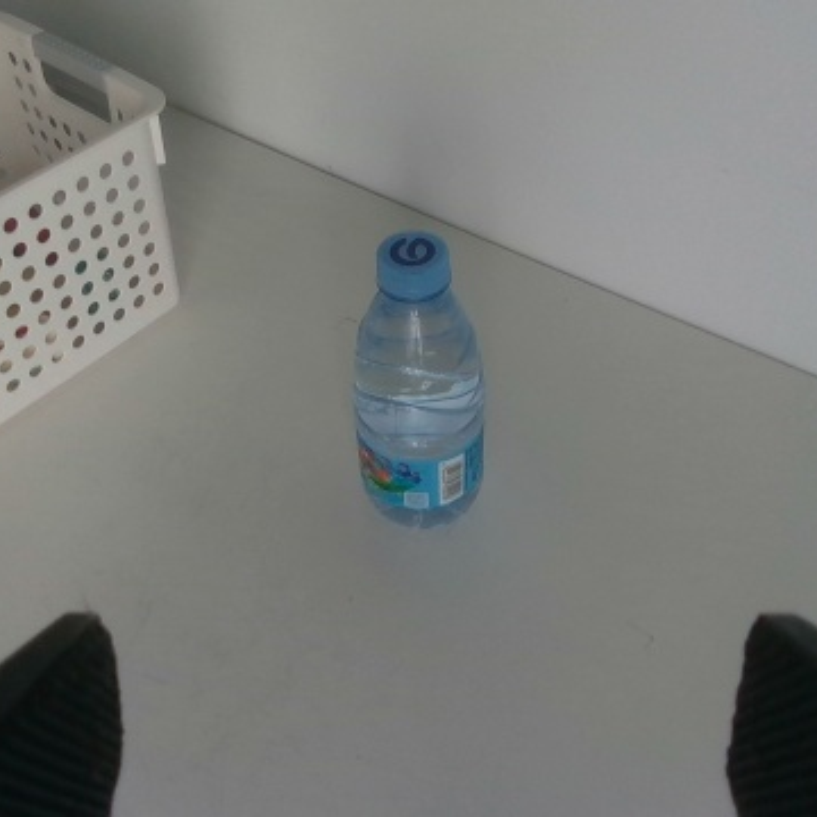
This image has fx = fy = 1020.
Operator: I need the distance from the fingertips to the bottle.
Robot: 34.7 cm.
Operator: Would moving the gripper 20 cm in its pointing direction leave it still before the blue cap seen at (411, 250)?
Robot: Yes.
